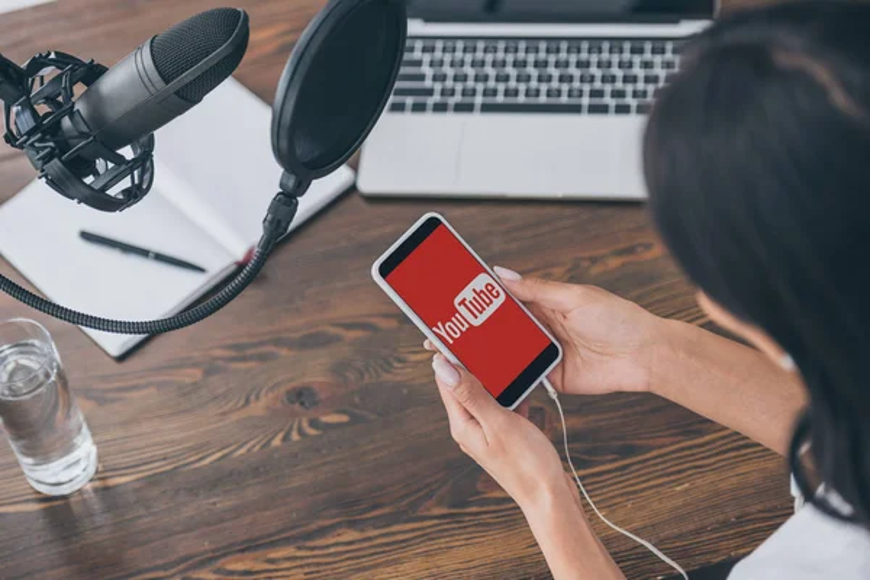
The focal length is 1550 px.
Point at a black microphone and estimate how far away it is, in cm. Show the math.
Pixel: (158, 80)
Endpoints: (68, 144), (247, 19)
Size in the image = sqrt((247 - 68)**2 + (144 - 19)**2) = 218 px
Real size ~ 13.5 cm
Distance = focal length * real size / size in the image = 1550 * 13.5 / 218 = 96.0 cm
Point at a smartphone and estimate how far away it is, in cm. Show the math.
Pixel: (466, 309)
Endpoints: (399, 239), (537, 383)
Size in the image = sqrt((537 - 399)**2 + (383 - 239)**2) = 199 px
Real size ~ 15.2 cm
Distance = focal length * real size / size in the image = 1550 * 15.2 / 199 = 118.4 cm
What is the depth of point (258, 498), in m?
1.18
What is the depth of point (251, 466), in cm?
119.9
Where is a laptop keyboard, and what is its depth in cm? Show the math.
Pixel: (532, 76)
Endpoints: (399, 79), (677, 67)
Size in the image = sqrt((677 - 399)**2 + (79 - 67)**2) = 278 px
Real size ~ 24.6 cm
Distance = focal length * real size / size in the image = 1550 * 24.6 / 278 = 137.2 cm
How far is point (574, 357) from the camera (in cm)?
122.0
